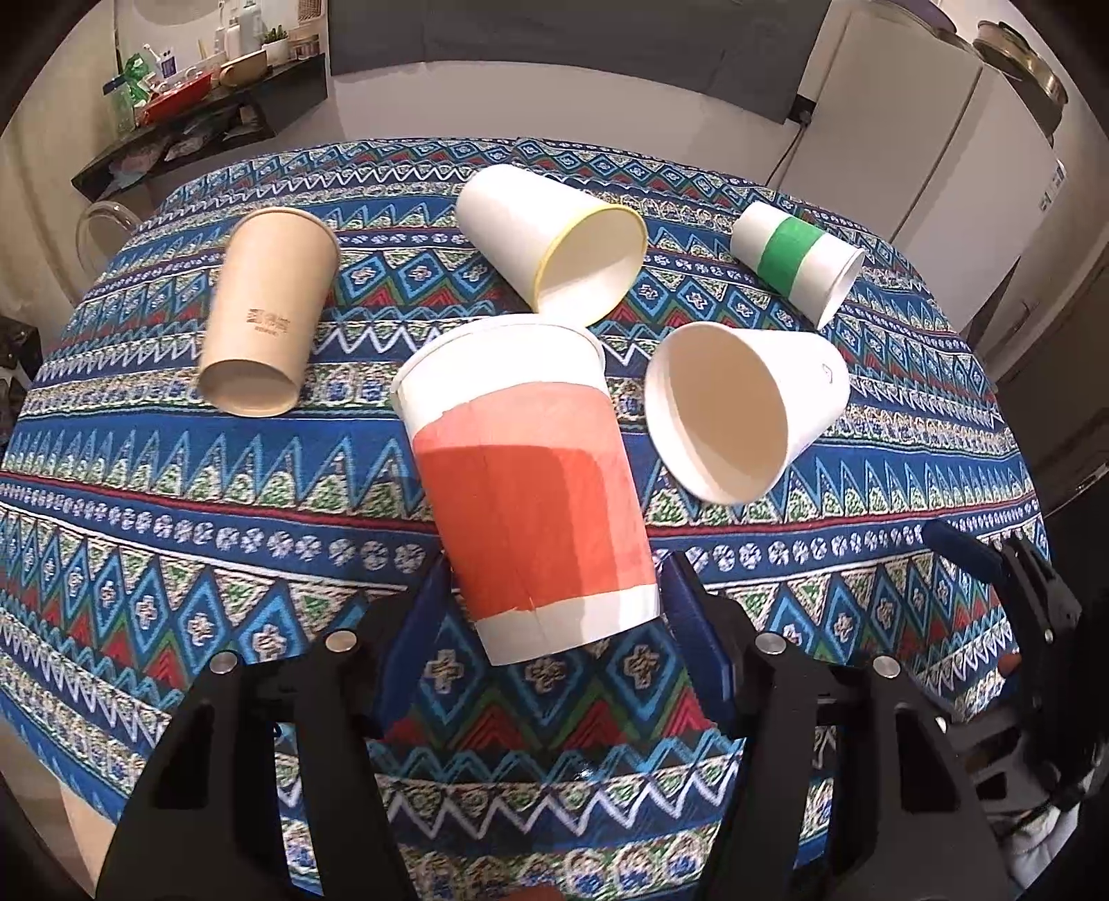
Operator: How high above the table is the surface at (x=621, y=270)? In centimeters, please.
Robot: 2.5 centimetres.
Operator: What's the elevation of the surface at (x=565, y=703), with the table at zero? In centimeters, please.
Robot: 0.0 centimetres.
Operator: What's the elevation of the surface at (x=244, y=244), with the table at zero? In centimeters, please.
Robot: 6.2 centimetres.
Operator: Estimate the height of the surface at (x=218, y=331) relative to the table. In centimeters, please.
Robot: 5.1 centimetres.
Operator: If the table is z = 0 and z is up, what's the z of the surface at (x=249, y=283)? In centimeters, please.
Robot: 5.6 centimetres.
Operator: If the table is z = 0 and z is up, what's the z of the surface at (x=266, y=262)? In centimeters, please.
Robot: 5.7 centimetres.
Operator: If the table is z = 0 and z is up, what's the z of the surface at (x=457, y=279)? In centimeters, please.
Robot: 0.0 centimetres.
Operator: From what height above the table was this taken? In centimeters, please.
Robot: 16.0 centimetres.
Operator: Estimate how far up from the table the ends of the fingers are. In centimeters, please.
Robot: 3.1 centimetres.
